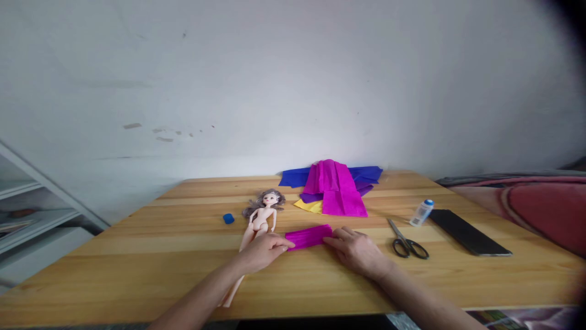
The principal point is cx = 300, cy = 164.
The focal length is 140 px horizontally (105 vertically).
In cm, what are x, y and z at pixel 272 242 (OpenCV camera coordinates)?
(-6.1, 22.3, 31.0)

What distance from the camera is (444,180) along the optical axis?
67.6 centimetres

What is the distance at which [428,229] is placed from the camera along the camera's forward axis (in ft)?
1.323

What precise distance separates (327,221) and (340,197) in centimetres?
12.8

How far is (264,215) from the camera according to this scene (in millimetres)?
443

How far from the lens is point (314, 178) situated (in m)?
0.650

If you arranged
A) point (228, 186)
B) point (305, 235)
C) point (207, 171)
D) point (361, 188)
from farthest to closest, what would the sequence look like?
point (207, 171)
point (228, 186)
point (361, 188)
point (305, 235)

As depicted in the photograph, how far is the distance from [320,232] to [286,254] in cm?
10.4

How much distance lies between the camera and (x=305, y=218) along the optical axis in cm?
45.4

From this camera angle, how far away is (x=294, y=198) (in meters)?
0.561

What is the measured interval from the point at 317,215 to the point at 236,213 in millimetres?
274

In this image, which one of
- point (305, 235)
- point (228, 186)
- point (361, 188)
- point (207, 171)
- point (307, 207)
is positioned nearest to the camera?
point (305, 235)

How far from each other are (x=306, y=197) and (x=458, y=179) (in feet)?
2.338

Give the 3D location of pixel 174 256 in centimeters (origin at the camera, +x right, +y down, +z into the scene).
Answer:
(-27.7, 27.1, 31.5)

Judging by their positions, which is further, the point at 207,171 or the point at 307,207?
the point at 207,171

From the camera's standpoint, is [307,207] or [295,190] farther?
[295,190]

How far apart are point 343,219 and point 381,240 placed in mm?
111

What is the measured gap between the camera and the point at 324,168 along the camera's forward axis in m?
0.682

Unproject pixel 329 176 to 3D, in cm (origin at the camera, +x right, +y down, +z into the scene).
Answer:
(12.3, 7.1, 62.8)

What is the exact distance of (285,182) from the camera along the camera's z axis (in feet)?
2.249

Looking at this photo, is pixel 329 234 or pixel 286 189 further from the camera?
pixel 286 189

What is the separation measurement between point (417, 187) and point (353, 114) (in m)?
0.506

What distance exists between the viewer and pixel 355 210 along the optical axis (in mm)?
467
